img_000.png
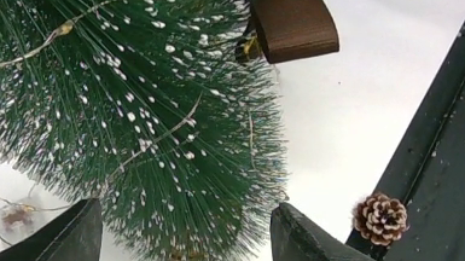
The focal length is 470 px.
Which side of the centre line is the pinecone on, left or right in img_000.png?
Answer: right
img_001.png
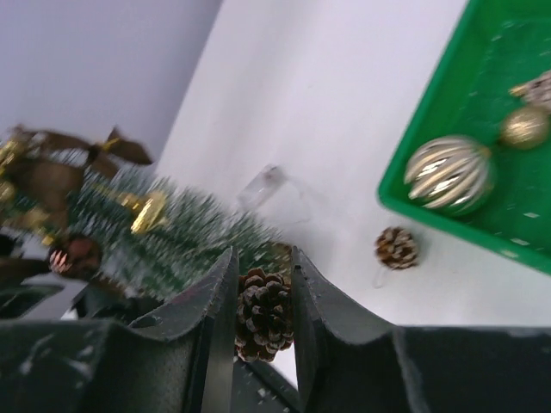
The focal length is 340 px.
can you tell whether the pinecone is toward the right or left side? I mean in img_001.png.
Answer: right
